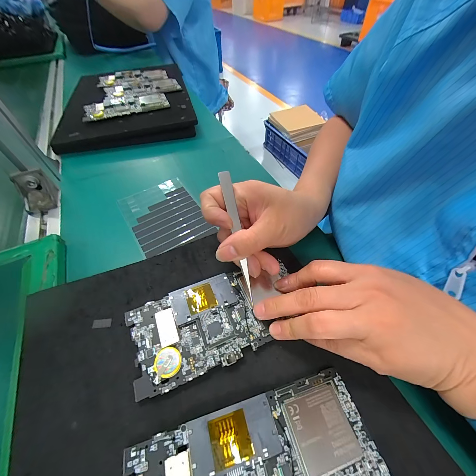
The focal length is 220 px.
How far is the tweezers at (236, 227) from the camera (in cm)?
20.4
